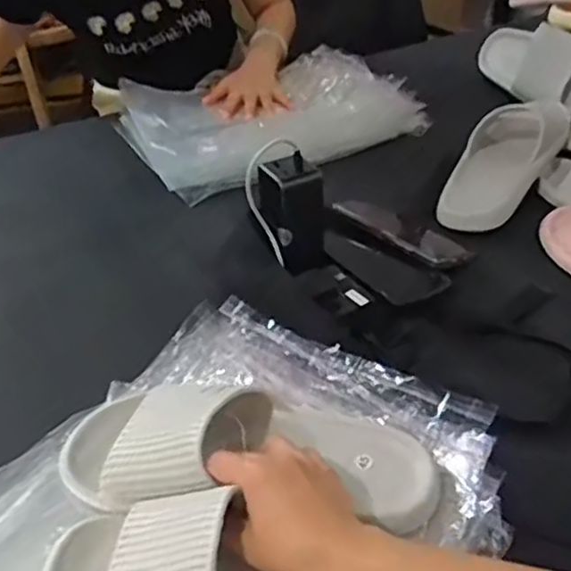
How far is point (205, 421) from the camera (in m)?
0.466
